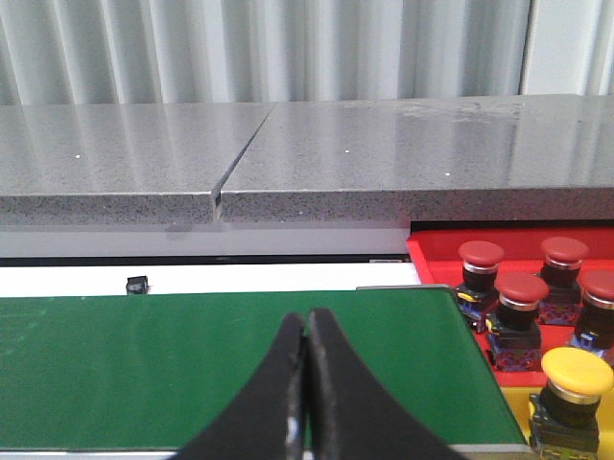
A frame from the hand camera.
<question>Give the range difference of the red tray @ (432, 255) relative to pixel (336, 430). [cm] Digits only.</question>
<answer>48.9</answer>
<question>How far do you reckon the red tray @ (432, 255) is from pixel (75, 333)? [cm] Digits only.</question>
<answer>38.3</answer>
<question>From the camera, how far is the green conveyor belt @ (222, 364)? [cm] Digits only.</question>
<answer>30.4</answer>
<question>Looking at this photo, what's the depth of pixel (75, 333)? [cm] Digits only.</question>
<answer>34.0</answer>
